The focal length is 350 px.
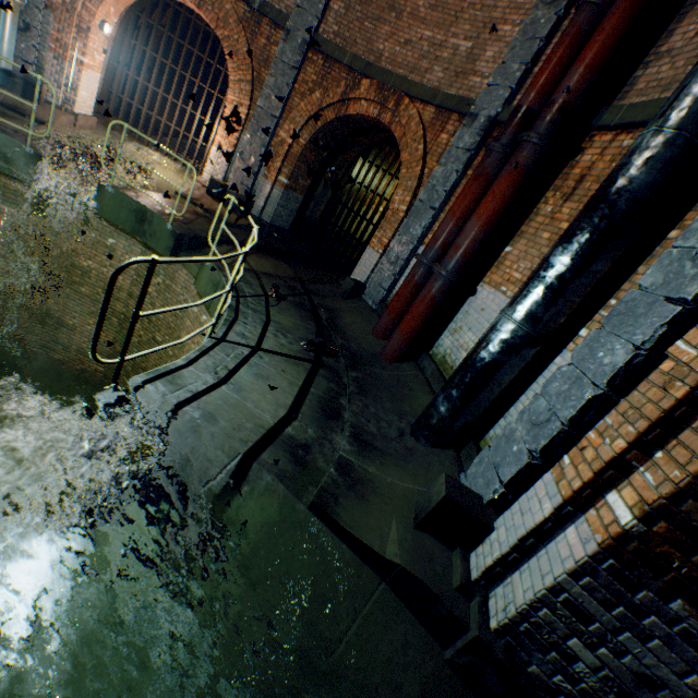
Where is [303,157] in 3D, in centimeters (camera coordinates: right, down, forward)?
(-125, -528, 963)

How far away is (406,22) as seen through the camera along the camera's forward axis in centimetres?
786

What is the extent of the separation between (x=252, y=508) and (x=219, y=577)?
1.66 feet

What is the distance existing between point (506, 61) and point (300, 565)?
846 centimetres

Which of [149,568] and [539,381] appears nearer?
[149,568]

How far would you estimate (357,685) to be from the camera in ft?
7.17

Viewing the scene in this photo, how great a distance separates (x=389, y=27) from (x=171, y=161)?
336 inches

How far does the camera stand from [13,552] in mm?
2064

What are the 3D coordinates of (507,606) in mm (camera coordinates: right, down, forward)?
(1120, 1820, 2463)

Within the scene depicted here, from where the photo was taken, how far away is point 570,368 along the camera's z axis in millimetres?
3105

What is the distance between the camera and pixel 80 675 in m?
1.73

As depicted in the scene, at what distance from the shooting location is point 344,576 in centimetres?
270

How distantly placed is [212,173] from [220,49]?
179 inches

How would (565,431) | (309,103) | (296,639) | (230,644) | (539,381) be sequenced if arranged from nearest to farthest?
(230,644) < (296,639) < (565,431) < (539,381) < (309,103)

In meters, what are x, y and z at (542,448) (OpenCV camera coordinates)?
(1.59, 0.82, 2.87)

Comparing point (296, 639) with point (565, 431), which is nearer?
point (296, 639)

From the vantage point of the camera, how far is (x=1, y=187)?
23.1ft

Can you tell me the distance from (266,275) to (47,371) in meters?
6.72

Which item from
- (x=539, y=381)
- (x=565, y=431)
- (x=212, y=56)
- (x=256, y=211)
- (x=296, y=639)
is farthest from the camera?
(x=212, y=56)

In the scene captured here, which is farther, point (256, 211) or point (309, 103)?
point (256, 211)

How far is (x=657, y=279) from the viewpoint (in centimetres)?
274

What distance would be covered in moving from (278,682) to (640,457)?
103 inches

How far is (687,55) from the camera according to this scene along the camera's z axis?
405 cm
